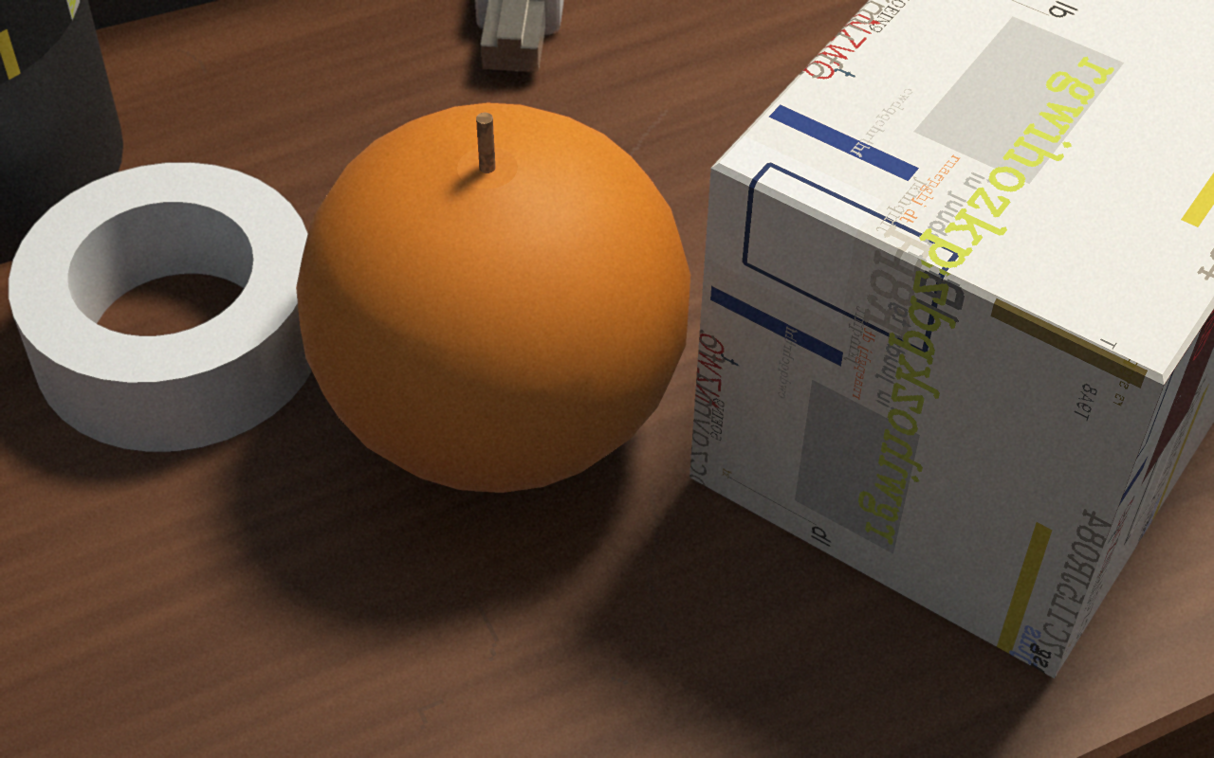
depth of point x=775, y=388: 29.0 centimetres
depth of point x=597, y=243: 28.3 centimetres
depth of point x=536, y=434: 28.7 centimetres
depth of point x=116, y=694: 29.5 centimetres
